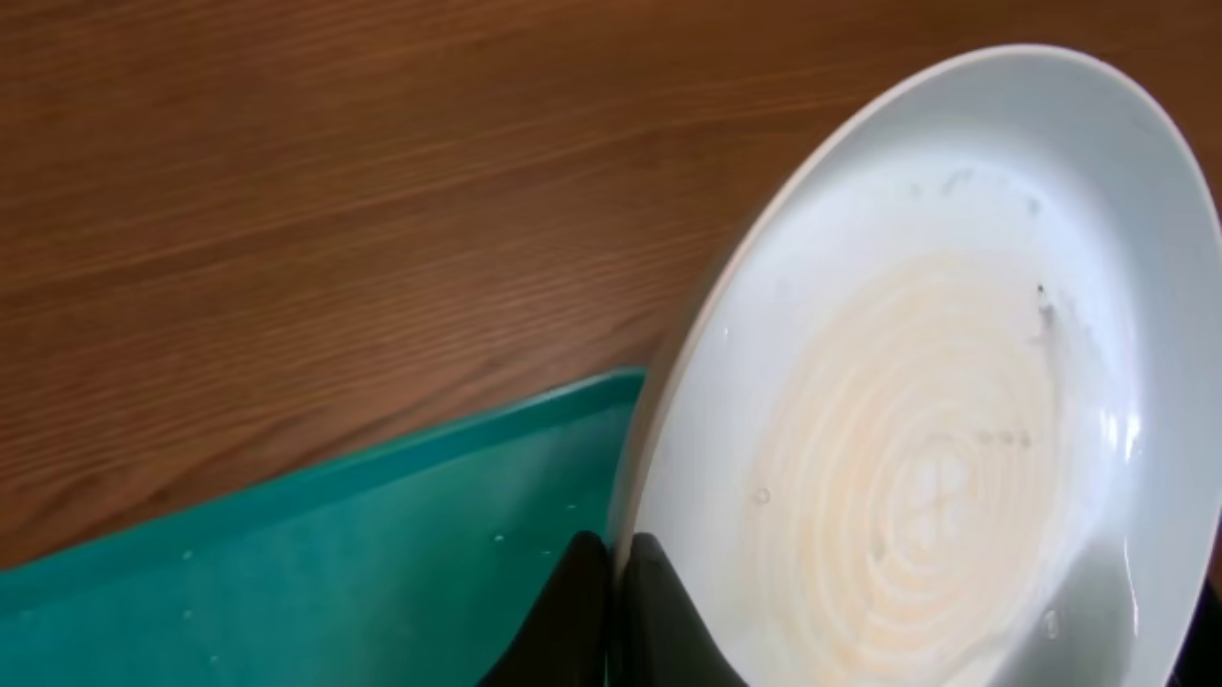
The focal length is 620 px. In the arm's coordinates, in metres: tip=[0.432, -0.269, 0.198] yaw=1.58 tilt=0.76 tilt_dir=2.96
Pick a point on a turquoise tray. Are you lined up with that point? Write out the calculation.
Turquoise tray: pixel (344, 562)
Spot straight below the gripper: (533, 539)
Gap right in the picture ≈ -0.082 m
Gap up in the picture ≈ -0.011 m
Picture right, in the arm's axes = (cos(yaw), sin(yaw)) = (cos(1.58), sin(1.58)) = (-0.009, 1.000)
Picture up, in the arm's axes = (-sin(yaw), cos(yaw)) = (-1.000, -0.009)
Move = gap right * picture right + gap up * picture up = -0.082 * (-0.009, 1.000) + (-0.011) * (-1.000, -0.009) = (0.012, -0.082) m
Target = tip + move = (0.432, -0.269) + (0.012, -0.082) = (0.444, -0.351) m
Distance to move = sqrt(0.012^2 + (-0.082)^2) = 0.083 m
Lined up (within 0.02 m)? 0.083 >= 0.02, so no
